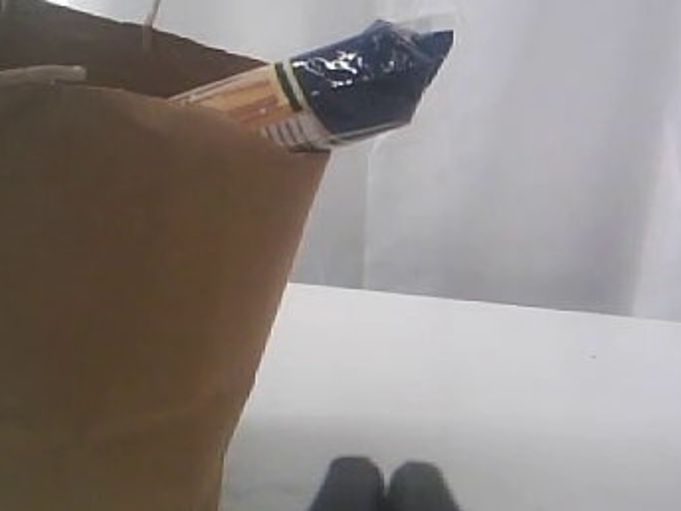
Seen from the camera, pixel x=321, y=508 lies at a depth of 0.101 m.
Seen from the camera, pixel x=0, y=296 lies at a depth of 0.354 m.
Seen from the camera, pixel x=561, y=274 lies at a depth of 0.846 m.
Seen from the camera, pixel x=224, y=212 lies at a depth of 0.380 m.
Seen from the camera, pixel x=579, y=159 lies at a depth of 0.800 m.
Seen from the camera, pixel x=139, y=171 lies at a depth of 0.351 m.
